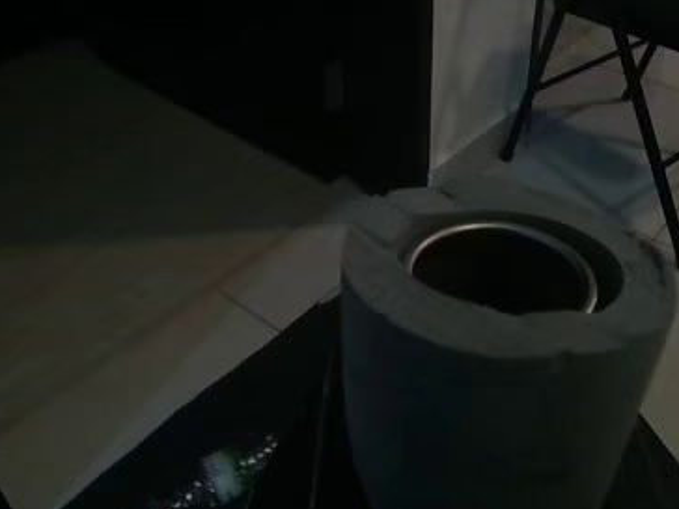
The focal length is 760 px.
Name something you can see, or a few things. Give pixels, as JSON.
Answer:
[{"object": "handle", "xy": [504, 388]}]

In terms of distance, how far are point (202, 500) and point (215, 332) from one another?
0.298m

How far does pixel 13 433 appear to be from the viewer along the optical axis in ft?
3.410

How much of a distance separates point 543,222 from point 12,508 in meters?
1.025

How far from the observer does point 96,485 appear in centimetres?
96.8

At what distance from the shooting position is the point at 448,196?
74 mm

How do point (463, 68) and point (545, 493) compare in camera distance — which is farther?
point (463, 68)

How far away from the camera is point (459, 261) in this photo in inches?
2.85

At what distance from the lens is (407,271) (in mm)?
65

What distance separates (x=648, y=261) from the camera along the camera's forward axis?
68 mm

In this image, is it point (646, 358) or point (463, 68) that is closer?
point (646, 358)

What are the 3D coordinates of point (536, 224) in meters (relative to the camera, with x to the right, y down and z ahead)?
(0.019, -0.003, 0.072)

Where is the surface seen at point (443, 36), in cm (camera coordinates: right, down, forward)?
(16.0, -34.2, 115.8)

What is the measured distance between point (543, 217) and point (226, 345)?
1.094 meters

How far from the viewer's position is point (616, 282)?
0.214ft

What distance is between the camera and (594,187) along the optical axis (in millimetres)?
1388

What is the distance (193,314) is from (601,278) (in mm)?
1155
